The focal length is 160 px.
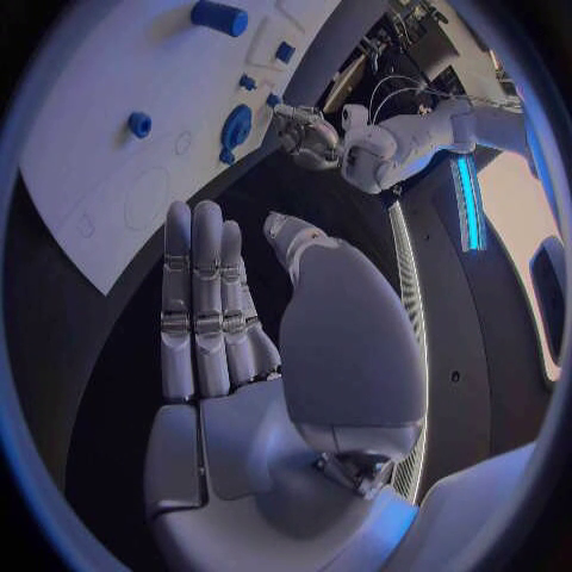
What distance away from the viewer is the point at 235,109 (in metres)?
0.163

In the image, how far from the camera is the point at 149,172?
11.0 centimetres

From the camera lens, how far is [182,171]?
15.9 centimetres

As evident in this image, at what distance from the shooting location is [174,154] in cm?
12.8

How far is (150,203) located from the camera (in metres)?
0.138

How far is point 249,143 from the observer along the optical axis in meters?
0.288

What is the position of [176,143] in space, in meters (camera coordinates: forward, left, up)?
(0.121, 0.108, 0.117)

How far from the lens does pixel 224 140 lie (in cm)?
18.4

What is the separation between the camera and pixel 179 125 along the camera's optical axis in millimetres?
107

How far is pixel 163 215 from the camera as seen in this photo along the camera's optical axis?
0.174m
